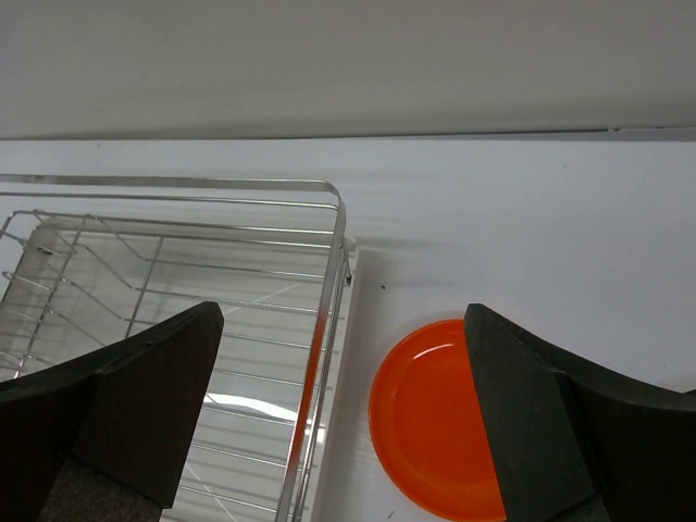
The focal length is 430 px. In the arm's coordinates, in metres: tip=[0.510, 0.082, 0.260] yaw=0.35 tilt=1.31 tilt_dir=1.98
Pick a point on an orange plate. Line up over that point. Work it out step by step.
Orange plate: at (426, 421)
Where the gripper would land: (417, 394)
Gap right in the image ≈ 0.007 m
Gap up in the image ≈ -0.022 m
Image right, in the arm's axes = (cos(yaw), sin(yaw)) = (cos(0.35), sin(0.35)) = (0.939, 0.343)
Image up, in the arm's axes = (-sin(yaw), cos(yaw)) = (-0.343, 0.939)
Move = gap right × image right + gap up × image up = 0.007 × (0.939, 0.343) + (-0.022) × (-0.343, 0.939) = (0.014, -0.018) m
Target = tip + move = (0.510, 0.082) + (0.014, -0.018) = (0.524, 0.064) m
Length of the move = √(0.014² + (-0.018)²) = 0.023 m
Lined up to begin with (within 0.02 m)? 0.023 ≥ 0.02, so no
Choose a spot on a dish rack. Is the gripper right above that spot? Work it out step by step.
Dish rack: at (107, 255)
Where the gripper would land: (417, 394)
Gap right in the image ≈ -0.327 m
Gap up in the image ≈ 0.151 m
Image right, in the arm's axes = (cos(yaw), sin(yaw)) = (cos(0.35), sin(0.35)) = (0.939, 0.343)
Image up, in the arm's axes = (-sin(yaw), cos(yaw)) = (-0.343, 0.939)
Move = gap right × image right + gap up × image up = -0.327 × (0.939, 0.343) + 0.151 × (-0.343, 0.939) = (-0.359, 0.030) m
Target = tip + move = (0.510, 0.082) + (-0.359, 0.030) = (0.151, 0.112) m
Length of the move = √((-0.359)² + 0.030²) = 0.360 m
Lined up (within 0.02 m)? 0.360 ≥ 0.02, so no
